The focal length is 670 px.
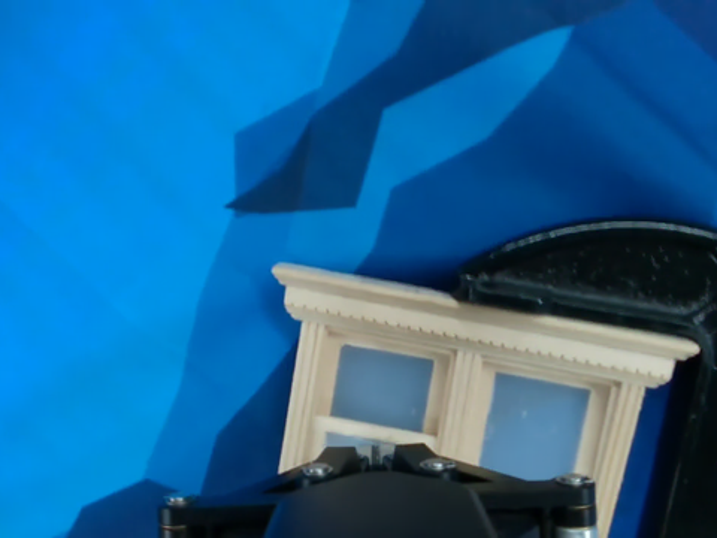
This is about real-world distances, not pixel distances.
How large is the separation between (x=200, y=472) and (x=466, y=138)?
18.2 centimetres

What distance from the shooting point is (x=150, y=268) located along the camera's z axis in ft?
0.950

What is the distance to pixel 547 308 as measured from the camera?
25.8cm

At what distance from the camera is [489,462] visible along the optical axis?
27.7 cm

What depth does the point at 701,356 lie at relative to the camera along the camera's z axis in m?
0.257

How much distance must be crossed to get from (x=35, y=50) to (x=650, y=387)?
0.939 ft

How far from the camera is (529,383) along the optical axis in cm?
27.3

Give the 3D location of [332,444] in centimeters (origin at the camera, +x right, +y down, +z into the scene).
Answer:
(-1.1, 7.3, 28.1)

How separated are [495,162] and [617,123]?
0.050 meters

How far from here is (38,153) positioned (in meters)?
0.289

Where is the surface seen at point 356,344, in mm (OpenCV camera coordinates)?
(-1, 31, 280)

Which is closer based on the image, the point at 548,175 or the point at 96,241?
the point at 548,175

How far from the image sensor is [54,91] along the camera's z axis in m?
0.286

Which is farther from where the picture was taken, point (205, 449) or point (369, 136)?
point (205, 449)

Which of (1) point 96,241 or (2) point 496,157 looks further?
(1) point 96,241

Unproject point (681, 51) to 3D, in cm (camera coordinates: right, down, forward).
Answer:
(12.5, -8.4, 25.9)

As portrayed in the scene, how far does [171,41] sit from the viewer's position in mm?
279

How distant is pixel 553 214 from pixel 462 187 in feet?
0.125

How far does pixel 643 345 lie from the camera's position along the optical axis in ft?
0.833

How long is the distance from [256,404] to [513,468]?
0.366ft
